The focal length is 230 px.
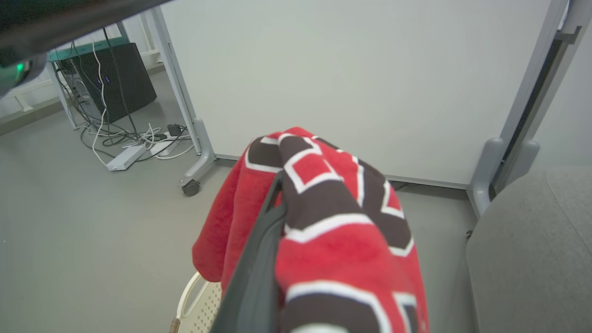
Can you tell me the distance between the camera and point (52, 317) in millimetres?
539

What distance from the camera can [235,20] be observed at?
62.3 centimetres

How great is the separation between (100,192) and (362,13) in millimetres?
1167

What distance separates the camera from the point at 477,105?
0.55m

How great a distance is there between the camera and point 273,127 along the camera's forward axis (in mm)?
787

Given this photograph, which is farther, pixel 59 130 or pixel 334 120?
pixel 59 130

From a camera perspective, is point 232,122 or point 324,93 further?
point 232,122

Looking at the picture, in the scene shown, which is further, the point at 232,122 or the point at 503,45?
the point at 232,122

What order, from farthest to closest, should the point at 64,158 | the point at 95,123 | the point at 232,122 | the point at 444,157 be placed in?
1. the point at 95,123
2. the point at 64,158
3. the point at 232,122
4. the point at 444,157

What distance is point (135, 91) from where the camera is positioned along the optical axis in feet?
5.84

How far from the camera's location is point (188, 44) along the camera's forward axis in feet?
2.34

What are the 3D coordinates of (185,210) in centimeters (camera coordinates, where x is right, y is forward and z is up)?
(-39.3, 81.4, -15.5)

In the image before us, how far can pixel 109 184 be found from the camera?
0.99 m

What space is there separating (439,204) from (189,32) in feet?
3.09

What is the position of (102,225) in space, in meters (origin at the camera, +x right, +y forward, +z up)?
(-0.680, 0.786, -0.209)

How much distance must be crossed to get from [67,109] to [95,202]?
3.713 feet

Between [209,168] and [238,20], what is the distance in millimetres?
606

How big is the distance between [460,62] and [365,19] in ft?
0.78

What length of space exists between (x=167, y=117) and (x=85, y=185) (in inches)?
28.95

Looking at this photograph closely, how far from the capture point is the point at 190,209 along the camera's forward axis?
2.674ft

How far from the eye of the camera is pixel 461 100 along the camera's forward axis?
1.832ft

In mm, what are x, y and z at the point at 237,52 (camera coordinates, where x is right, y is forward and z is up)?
(-174, 676, 335)

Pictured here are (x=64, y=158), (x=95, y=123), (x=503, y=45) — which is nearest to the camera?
(x=503, y=45)
